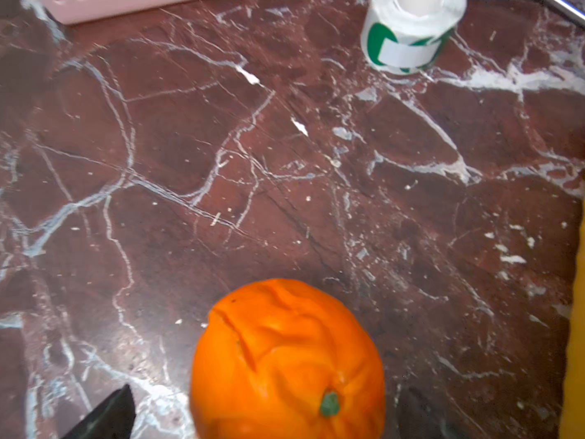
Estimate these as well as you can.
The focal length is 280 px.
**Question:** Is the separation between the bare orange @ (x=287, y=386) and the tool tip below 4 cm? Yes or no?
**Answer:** yes

